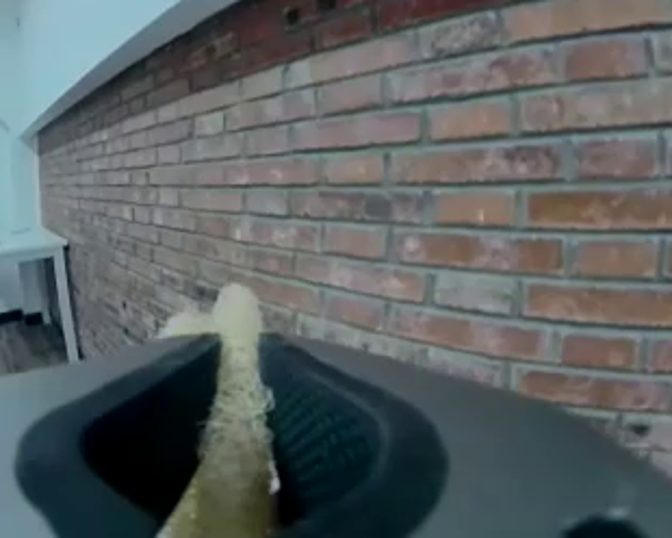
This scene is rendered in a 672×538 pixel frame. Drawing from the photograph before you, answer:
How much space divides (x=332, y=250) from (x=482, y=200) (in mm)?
247

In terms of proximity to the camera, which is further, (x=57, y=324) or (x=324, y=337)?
(x=57, y=324)

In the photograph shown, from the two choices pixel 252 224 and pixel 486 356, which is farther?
pixel 252 224

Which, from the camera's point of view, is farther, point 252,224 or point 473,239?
point 252,224

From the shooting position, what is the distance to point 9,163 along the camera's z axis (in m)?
1.443

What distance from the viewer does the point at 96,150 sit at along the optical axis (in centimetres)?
99.0

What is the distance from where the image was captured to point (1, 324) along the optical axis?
1686mm

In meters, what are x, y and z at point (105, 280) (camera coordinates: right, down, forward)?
(-0.910, 0.097, 1.138)

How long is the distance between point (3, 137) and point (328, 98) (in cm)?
246.1

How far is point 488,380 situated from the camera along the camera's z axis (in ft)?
1.624

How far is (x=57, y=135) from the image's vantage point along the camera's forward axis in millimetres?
1254

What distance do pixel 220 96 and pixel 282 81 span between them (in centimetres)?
17.9

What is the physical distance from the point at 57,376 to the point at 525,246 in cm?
48.1

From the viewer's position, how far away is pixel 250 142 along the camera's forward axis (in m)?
0.600

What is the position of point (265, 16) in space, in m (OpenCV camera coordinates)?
(-0.113, -0.480, 0.499)

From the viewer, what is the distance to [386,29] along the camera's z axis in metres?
0.419

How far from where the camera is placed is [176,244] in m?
0.805
